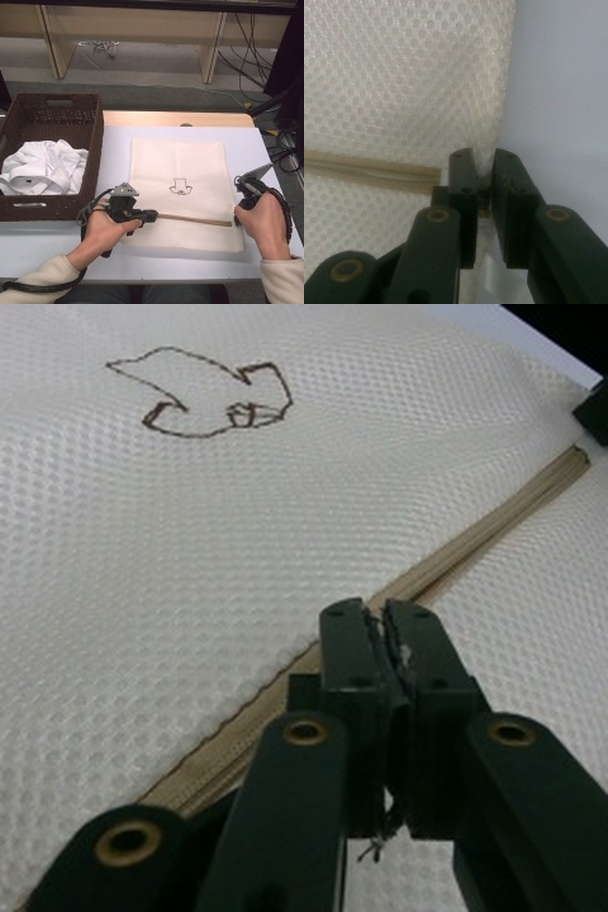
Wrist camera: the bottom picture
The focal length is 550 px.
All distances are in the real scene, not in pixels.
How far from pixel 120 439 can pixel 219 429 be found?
1.50 inches

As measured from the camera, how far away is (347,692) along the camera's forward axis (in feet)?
0.258

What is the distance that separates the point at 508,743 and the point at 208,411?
7.70 inches

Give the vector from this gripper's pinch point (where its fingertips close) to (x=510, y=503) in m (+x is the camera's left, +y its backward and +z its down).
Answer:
(-0.064, -0.092, -0.047)

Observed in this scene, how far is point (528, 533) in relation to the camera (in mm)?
199

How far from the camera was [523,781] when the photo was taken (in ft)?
0.196

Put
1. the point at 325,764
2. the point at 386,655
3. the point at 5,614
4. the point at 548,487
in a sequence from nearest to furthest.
the point at 325,764 → the point at 386,655 → the point at 5,614 → the point at 548,487

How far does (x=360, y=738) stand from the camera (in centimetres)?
7.9

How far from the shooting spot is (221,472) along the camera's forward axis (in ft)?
0.661

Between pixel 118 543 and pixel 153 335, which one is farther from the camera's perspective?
pixel 153 335

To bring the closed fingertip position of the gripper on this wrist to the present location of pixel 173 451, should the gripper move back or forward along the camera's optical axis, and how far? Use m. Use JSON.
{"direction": "forward", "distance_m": 0.093}

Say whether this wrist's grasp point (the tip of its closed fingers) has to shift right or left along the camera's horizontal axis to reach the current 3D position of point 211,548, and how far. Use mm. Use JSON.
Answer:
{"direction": "left", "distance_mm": 44}

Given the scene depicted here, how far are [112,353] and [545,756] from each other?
23.5 cm

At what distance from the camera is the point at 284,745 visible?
0.227ft

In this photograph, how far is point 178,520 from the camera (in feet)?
0.604

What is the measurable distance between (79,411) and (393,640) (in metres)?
0.165

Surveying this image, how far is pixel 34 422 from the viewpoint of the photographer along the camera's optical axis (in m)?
0.194

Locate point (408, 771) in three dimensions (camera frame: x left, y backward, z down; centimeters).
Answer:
(-1.5, -7.9, 2.4)

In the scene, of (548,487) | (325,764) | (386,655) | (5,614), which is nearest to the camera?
(325,764)

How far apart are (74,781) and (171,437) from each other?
0.146 metres

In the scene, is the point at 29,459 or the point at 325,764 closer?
the point at 325,764

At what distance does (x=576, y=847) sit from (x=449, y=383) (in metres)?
0.237

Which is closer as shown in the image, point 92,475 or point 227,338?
point 92,475

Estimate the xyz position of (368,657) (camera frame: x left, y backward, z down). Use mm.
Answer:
(-10, -87, 8)

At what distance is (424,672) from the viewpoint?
8.1 cm

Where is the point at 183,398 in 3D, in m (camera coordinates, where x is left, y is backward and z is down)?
(0.049, -0.226, -0.085)

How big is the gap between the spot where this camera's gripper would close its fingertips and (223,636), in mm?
45
